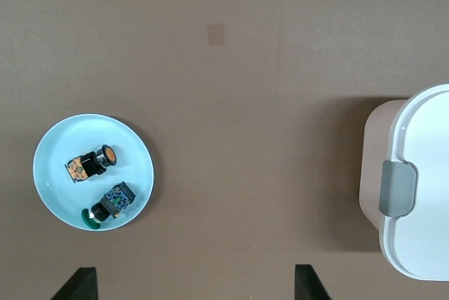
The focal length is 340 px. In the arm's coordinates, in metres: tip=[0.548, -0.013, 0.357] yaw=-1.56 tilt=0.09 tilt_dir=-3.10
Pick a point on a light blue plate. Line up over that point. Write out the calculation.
Light blue plate: at (79, 134)
Where the gripper would land: (212, 143)
Error right in the picture ≈ -0.206 m
Error up in the picture ≈ 0.019 m
Picture right, in the arm's axes = (cos(yaw), sin(yaw)) = (cos(-1.56), sin(-1.56)) = (0.011, -1.000)
Picture up, in the arm's axes = (-sin(yaw), cos(yaw)) = (1.000, 0.011)
Move = error right * picture right + error up * picture up = -0.206 * (0.011, -1.000) + 0.019 * (1.000, 0.011) = (0.017, 0.206) m
New position = tip + move = (0.548, -0.013) + (0.017, 0.206) = (0.565, 0.193) m
Length of the move = sqrt(0.017^2 + 0.206^2) = 0.207 m
Already lined up (within 0.02 m)? 0.207 >= 0.02, so no
